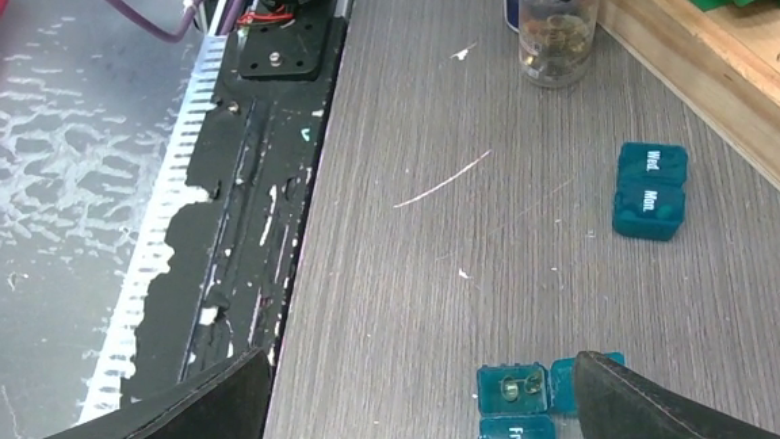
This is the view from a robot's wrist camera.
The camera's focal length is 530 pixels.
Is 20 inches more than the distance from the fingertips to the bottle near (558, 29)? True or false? true
